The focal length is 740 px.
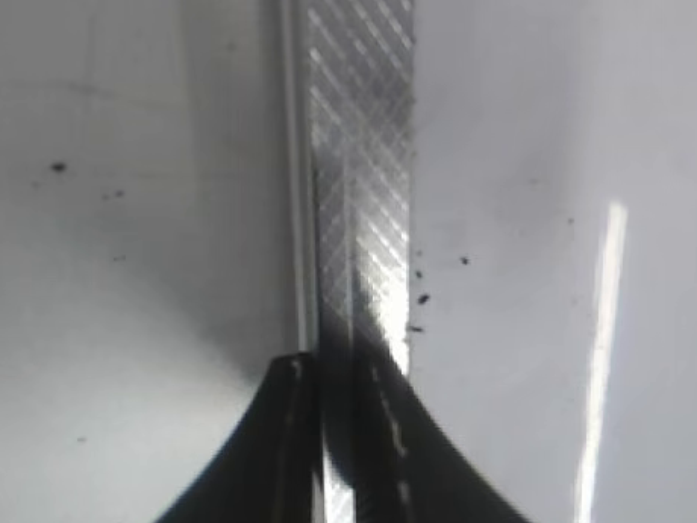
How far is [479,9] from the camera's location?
0.335 ft

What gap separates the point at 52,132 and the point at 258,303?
39 mm

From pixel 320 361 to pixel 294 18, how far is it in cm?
5.0

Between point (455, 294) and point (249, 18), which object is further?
point (455, 294)

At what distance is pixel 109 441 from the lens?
0.389 feet

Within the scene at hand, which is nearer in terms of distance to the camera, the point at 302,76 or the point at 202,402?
the point at 302,76

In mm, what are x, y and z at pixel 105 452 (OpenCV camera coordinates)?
(-39, 30, 119)

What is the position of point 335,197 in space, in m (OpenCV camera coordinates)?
(-0.002, -0.009, 0.104)

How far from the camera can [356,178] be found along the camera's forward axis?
0.104 meters

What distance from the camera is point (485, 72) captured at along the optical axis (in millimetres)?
106

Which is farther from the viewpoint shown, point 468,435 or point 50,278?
point 468,435

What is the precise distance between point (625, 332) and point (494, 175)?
41 mm

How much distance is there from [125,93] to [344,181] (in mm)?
32

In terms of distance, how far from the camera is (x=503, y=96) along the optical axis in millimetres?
108

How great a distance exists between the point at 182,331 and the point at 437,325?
0.132ft

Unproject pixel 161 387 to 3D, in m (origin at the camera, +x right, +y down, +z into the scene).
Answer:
(-0.029, 0.020, 0.117)

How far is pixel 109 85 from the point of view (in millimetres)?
98

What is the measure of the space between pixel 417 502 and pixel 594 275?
2.43 inches

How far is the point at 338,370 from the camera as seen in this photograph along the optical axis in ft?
0.371

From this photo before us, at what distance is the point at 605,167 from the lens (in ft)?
0.387

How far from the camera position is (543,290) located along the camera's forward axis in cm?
12.5
